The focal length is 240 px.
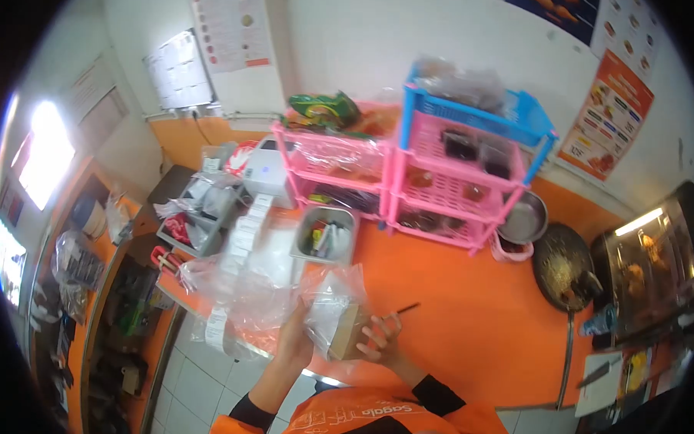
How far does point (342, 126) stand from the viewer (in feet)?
1.802

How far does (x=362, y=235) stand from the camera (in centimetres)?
72.3

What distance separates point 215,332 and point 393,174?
619 mm

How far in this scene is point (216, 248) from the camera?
2.397ft

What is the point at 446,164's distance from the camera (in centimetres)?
50.2

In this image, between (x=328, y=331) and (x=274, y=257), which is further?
(x=274, y=257)

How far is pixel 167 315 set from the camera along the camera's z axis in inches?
46.22

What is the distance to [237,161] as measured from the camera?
2.612 feet

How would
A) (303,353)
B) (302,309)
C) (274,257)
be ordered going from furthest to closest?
(274,257) → (302,309) → (303,353)

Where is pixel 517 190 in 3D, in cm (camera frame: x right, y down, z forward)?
(37.1, -5.9, 41.5)

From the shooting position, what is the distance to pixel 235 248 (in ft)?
2.216

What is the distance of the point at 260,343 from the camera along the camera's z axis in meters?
0.541

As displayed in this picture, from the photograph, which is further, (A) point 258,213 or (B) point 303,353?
(A) point 258,213

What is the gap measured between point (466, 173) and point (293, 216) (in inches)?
22.55

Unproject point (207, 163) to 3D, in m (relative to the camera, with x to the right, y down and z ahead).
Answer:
(-0.559, -0.214, 0.802)

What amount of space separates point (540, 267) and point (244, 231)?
0.980 metres

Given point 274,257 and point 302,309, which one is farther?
point 274,257

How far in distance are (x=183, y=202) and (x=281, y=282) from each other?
453 millimetres

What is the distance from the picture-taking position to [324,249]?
680 millimetres

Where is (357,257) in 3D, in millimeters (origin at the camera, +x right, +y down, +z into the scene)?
(28, 113, 656)

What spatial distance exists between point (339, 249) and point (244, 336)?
0.375 metres

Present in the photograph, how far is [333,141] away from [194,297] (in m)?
0.626

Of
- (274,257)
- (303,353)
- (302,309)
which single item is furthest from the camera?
(274,257)
